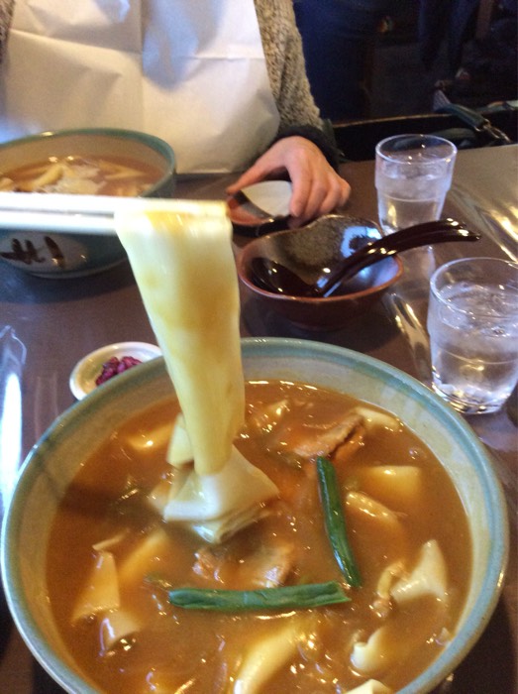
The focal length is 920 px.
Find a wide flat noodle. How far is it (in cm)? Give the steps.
Location: (192, 313)
Edges: (168, 200), (224, 464)
Apparent size = sqrt((224 - 168)^2 + (464 - 200)^2) = 270 px
True size: about 12.6 cm
Distance = focal length * true size / apparent size = 920 * 12.6 / 270 = 42.9 cm
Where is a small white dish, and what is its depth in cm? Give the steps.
Location: (100, 358)
Edges: (69, 382), (155, 345)
Apparent size = sqrt((155 - 69)^2 + (382 - 345)^2) = 94 px
True size: about 6.3 cm
Distance = focal length * true size / apparent size = 920 * 6.3 / 94 = 61.7 cm
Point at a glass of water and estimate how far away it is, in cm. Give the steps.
Location: (412, 178)
Edges: (390, 233), (429, 135)
Apparent size = sqrt((429 - 390)^2 + (233 - 135)^2) = 105 px
True size: about 8.8 cm
Distance = focal length * true size / apparent size = 920 * 8.8 / 105 = 77.1 cm
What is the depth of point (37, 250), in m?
0.671
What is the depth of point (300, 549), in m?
0.487
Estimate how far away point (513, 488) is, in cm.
53.7
